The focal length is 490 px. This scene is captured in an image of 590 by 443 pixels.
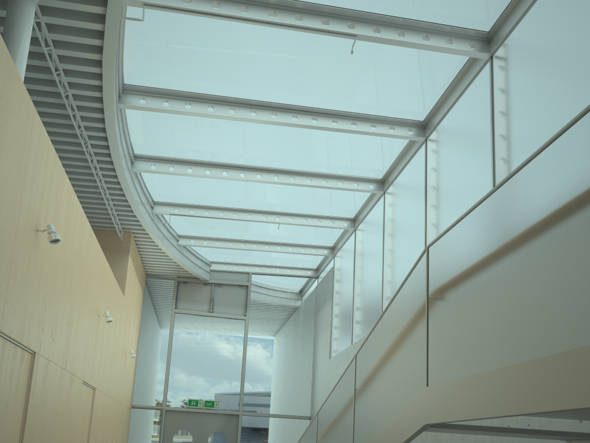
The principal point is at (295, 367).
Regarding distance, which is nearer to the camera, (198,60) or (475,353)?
(475,353)

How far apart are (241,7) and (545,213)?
15.5ft

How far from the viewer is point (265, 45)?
5.89 metres

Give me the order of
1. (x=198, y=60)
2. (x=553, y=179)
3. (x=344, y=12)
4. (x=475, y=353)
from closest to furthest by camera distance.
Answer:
(x=553, y=179), (x=475, y=353), (x=344, y=12), (x=198, y=60)

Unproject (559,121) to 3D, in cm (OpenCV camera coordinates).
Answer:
(246, -230, 456)

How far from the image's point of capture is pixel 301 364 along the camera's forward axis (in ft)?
44.6

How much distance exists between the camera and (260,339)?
44.3ft

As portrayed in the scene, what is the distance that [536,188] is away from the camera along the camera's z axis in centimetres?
233

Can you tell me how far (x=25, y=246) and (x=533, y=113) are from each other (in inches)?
201

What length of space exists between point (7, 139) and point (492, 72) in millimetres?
5251

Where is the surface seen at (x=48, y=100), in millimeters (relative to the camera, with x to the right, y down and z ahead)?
(-3070, -3338, 6101)

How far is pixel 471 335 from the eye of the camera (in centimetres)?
280

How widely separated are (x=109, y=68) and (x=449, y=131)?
440 cm

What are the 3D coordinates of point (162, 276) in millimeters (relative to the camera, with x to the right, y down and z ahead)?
(-3587, -2487, 13220)

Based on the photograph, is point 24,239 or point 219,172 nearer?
point 24,239

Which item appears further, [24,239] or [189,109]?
[189,109]

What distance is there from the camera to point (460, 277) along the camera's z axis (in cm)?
297

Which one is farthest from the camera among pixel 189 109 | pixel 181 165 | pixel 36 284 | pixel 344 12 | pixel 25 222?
pixel 181 165

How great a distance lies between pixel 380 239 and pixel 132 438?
7.81 metres

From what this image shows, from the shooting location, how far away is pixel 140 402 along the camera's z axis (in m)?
12.6

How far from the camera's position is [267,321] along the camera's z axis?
1361 cm

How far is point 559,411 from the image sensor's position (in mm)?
2080

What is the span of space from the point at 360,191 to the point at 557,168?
23.9 ft
